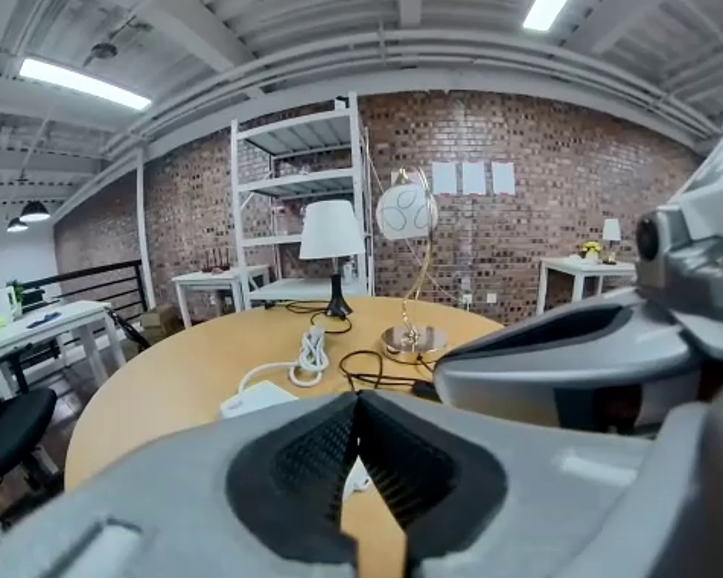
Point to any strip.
(261, 394)
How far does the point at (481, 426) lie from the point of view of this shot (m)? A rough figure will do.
0.06
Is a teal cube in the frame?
No
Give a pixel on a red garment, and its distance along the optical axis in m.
Not in view
